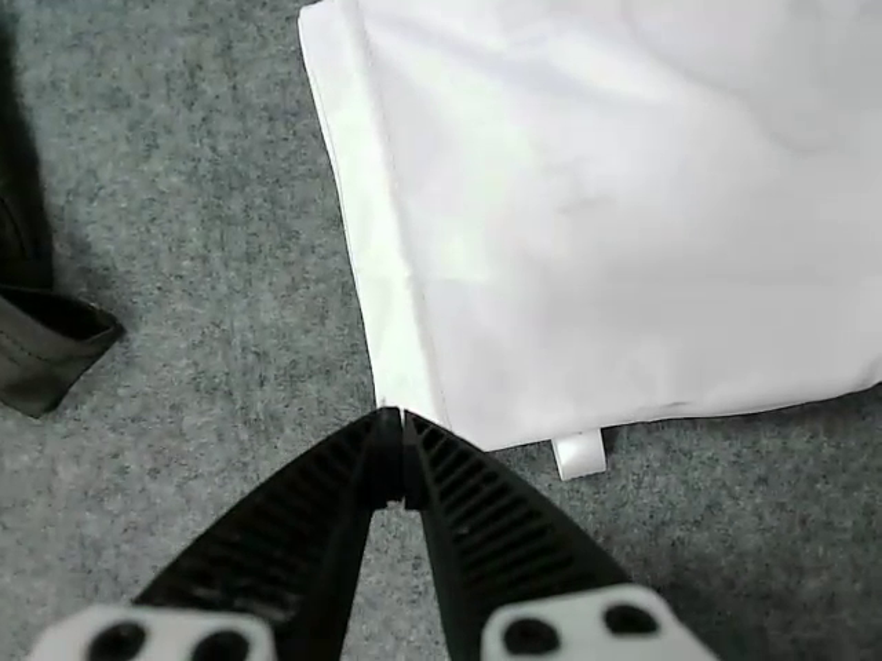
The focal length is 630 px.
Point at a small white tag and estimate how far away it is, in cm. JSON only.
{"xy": [579, 452], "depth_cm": 19.4}
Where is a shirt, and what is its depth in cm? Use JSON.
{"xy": [620, 219], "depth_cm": 19.2}
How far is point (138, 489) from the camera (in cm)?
21.7
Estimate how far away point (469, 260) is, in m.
0.199
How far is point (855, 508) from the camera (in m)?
0.182
